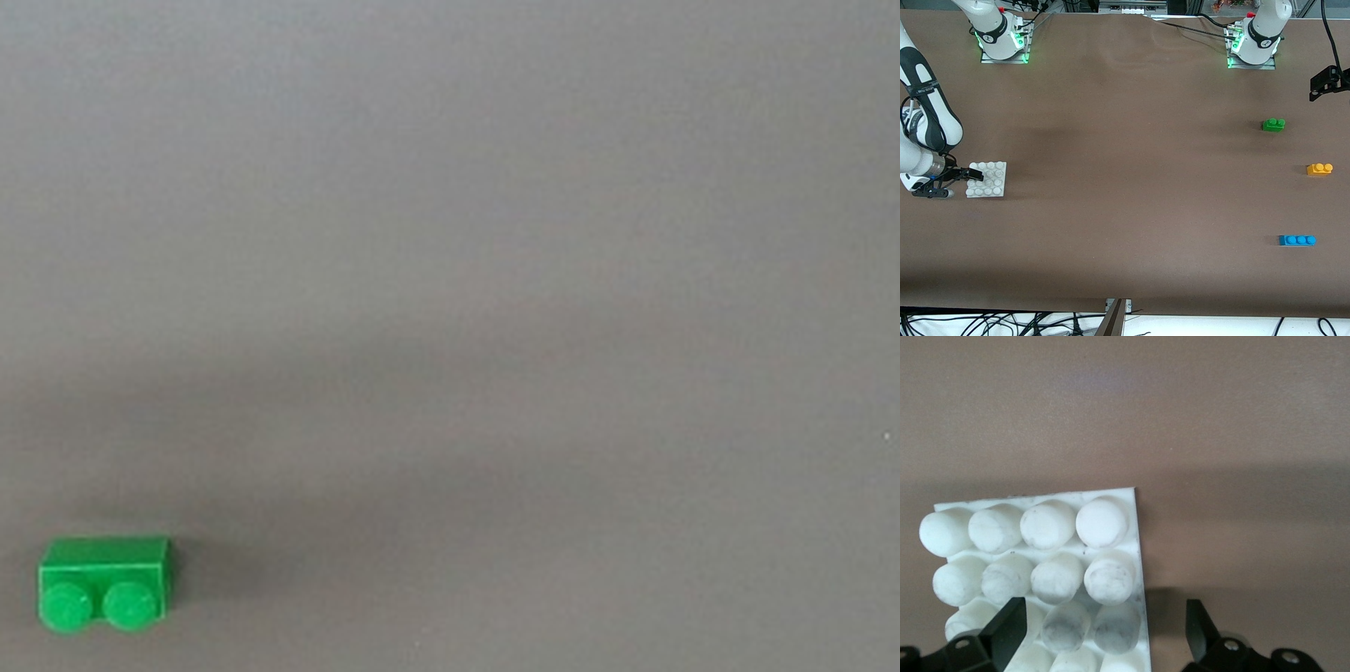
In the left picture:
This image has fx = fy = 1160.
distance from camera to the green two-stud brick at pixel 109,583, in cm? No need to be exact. Looking through the camera, the green two-stud brick at pixel 109,583 is about 56 cm away.
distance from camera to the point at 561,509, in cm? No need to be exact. Looking through the camera, the point at 561,509 is about 64 cm away.
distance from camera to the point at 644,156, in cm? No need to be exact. Looking through the camera, the point at 644,156 is about 60 cm away.
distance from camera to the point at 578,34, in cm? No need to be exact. Looking through the camera, the point at 578,34 is about 59 cm away.
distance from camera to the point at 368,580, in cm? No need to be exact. Looking through the camera, the point at 368,580 is about 63 cm away.
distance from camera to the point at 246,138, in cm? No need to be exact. Looking through the camera, the point at 246,138 is about 57 cm away.
